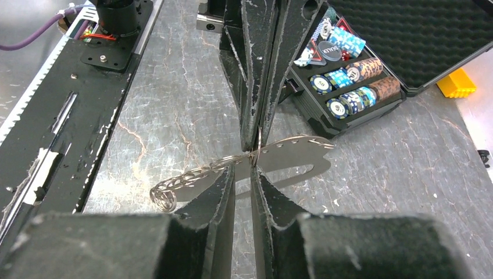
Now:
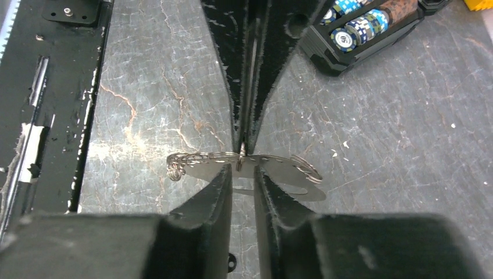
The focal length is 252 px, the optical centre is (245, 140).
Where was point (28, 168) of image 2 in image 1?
[35, 191]
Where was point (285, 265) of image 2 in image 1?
on the gripper
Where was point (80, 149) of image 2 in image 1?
[88, 178]
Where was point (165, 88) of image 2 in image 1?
[175, 132]
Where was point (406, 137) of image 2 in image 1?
[392, 201]
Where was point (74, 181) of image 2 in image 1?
[75, 208]
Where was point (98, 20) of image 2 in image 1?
[127, 68]
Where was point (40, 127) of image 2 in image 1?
[55, 153]
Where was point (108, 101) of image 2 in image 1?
[122, 137]
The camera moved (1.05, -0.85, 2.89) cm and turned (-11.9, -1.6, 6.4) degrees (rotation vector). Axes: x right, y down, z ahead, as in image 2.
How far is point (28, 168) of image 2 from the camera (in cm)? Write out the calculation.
Same point in image 1: (35, 191)
Lens distortion: small
Corrected for the turn = (35, 191) rotated by (11.9, 1.6, -6.4) degrees = (56, 159)
Parallax in x = 56 - 28 = 28 px
Pixels from centre = 56 - 245 = -189 px
Depth = (focal length × move right - pixels from centre × move ahead) / parallax = (252 × 1.05 - (-189) × 2.89) / 28 = (264.6 - (-546.21)) / 28 = 810.81 / 28 = 29.0 cm
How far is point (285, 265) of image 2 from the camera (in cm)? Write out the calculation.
Same point in image 1: it moves with the camera, so can't triangulate
Depth ≈ 5.3 cm
